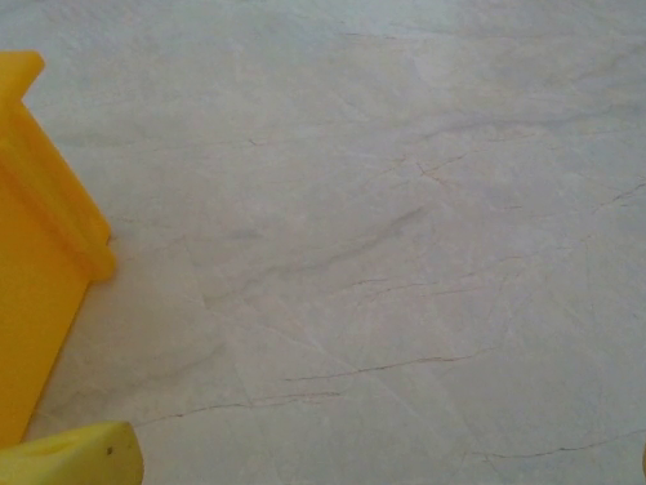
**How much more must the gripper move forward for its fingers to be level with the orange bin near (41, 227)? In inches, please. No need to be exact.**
Roughly 3 inches.

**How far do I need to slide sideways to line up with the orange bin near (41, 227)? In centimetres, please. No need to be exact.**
12 centimetres to the left.

